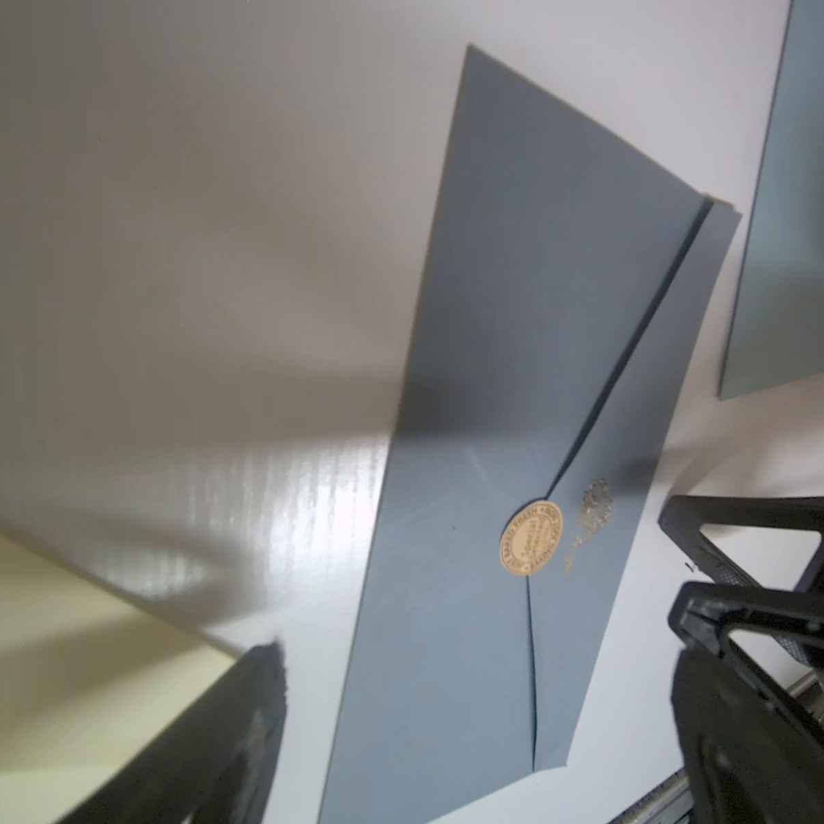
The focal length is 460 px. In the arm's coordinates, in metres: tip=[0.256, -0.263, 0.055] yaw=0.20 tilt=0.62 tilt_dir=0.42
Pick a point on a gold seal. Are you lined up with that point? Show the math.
Gold seal: at (531, 537)
Going straight down, the gripper lands at: (404, 574)
Offset right in the image ≈ 0.042 m
Offset up in the image ≈ -0.003 m
Image right, in the arm's axes = (cos(yaw), sin(yaw)) = (cos(0.20), sin(0.20)) = (0.980, 0.199)
Image up, in the arm's axes = (-sin(yaw), cos(yaw)) = (-0.199, 0.980)
Move = offset right * image right + offset up * image up = 0.042 * (0.980, 0.199) + (-0.003) * (-0.199, 0.980) = (0.042, 0.005) m
Target = tip + move = (0.256, -0.263) + (0.042, 0.005) = (0.298, -0.258) m
Distance to move = sqrt(0.042^2 + 0.005^2) = 0.042 m
Lined up (within 0.02 m)? 0.042 >= 0.02, so no
